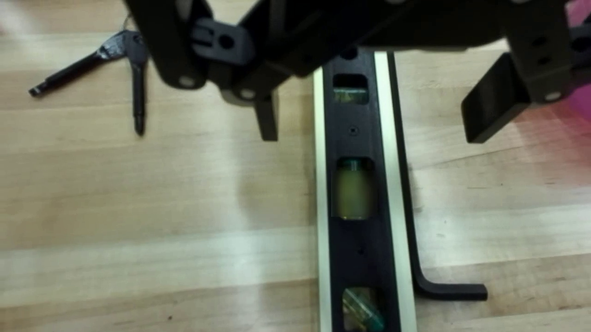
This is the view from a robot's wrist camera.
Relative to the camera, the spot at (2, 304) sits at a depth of 6.5 inches.
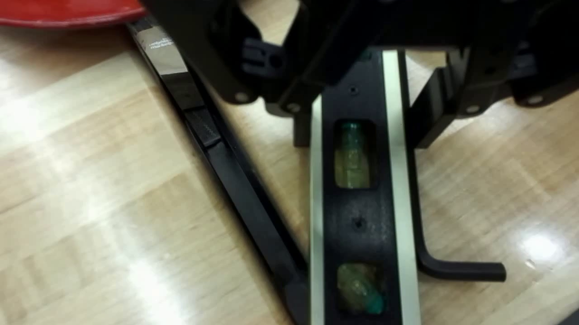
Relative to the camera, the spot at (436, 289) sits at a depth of 5.2 inches.
